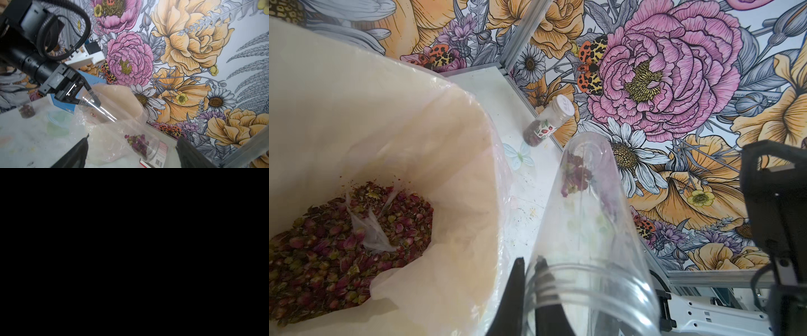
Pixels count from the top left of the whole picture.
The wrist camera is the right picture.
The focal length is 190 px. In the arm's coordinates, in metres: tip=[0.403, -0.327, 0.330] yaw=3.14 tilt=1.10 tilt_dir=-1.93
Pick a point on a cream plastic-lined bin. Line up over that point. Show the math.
Cream plastic-lined bin: pixel (472, 150)
Where the gripper would land: (486, 271)
Error right in the picture: about -0.019 m
Error up in the picture: about 0.105 m
Picture right, in the arm's axes = (cos(yaw), sin(yaw)) = (cos(3.14), sin(3.14)) = (-1.000, 0.002)
Picture up, in the arm's axes = (-sin(yaw), cos(yaw)) = (-0.002, -1.000)
Move = error right * picture right + error up * picture up = -0.019 * (-1.000, 0.002) + 0.105 * (-0.002, -1.000) = (0.019, -0.105) m
New position = tip + move = (0.403, -0.327) + (0.019, -0.105) = (0.422, -0.432) m
Distance to move = sqrt(0.019^2 + (-0.105)^2) = 0.107 m
Lined up before moving (within 0.02 m)? 0.107 >= 0.02, so no
